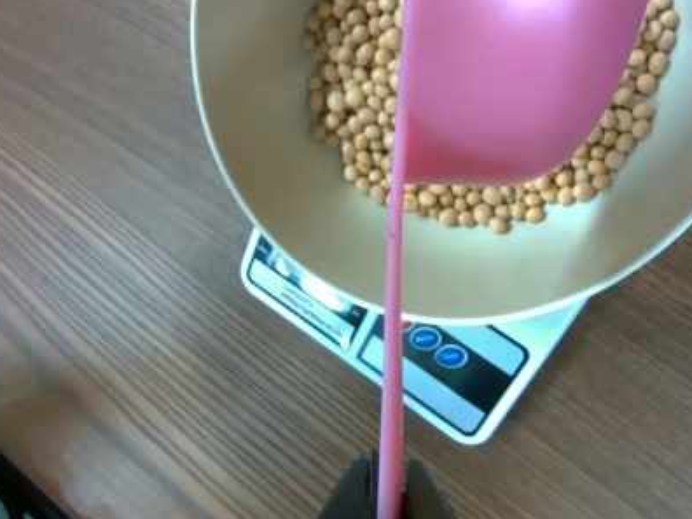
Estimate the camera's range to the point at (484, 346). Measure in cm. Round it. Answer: I'd estimate 24 cm.
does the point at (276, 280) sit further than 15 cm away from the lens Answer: yep
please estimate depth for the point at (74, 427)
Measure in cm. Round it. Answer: It's roughly 40 cm from the lens.
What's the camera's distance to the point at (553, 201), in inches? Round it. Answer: Maybe 8 in.
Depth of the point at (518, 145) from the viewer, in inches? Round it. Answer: Estimated at 5 in.
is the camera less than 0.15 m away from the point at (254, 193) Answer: nope
